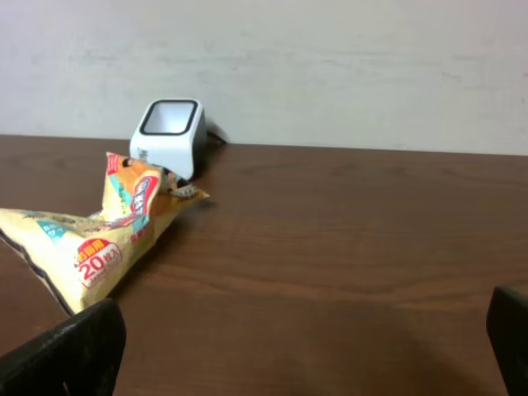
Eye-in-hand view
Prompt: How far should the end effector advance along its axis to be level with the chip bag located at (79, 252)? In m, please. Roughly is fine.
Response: About 0.17 m along the axis.

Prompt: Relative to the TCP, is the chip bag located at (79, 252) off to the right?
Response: no

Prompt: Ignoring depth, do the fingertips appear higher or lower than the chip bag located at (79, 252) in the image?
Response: The fingertips are lower in the image.

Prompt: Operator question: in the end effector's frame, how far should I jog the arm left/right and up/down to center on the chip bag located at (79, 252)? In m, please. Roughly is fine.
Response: Move the gripper 0.18 m to the left and 0.09 m down.

